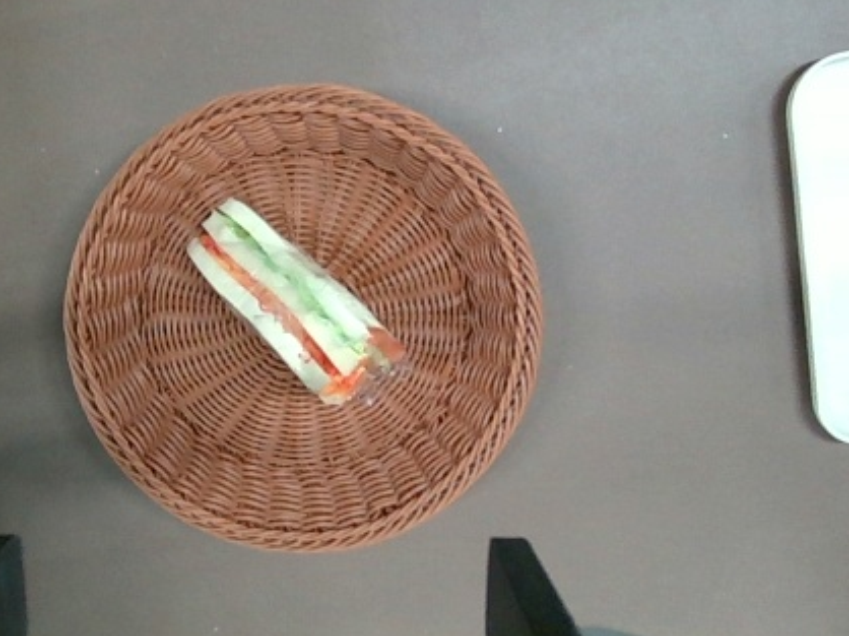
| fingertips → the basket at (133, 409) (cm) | 37 |
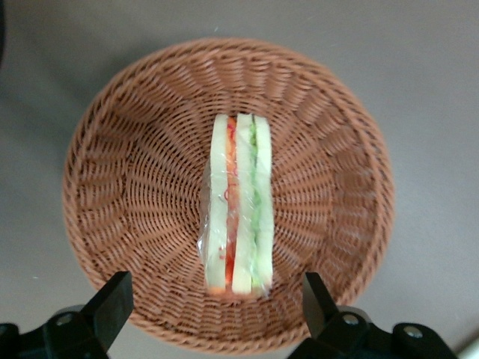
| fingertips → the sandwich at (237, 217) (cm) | 7 |
